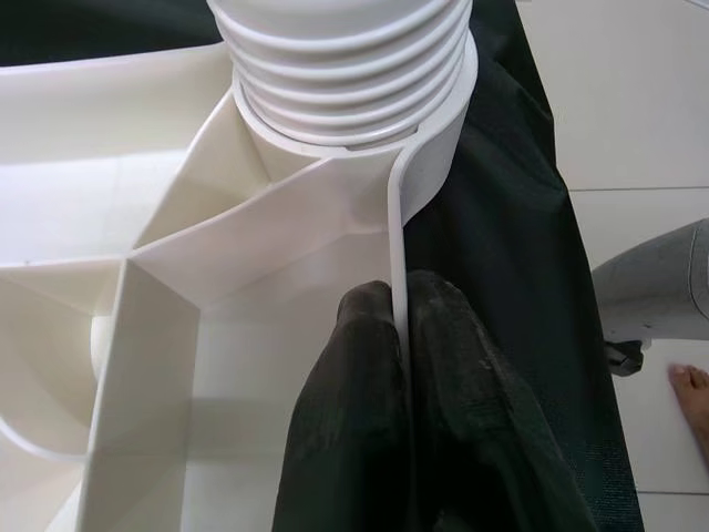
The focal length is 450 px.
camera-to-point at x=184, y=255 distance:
13 cm
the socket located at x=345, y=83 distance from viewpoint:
10 cm
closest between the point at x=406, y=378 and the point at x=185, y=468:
The point at x=406, y=378
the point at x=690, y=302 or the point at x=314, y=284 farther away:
The point at x=690, y=302
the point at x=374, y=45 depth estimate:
9 cm
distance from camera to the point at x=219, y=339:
14 cm
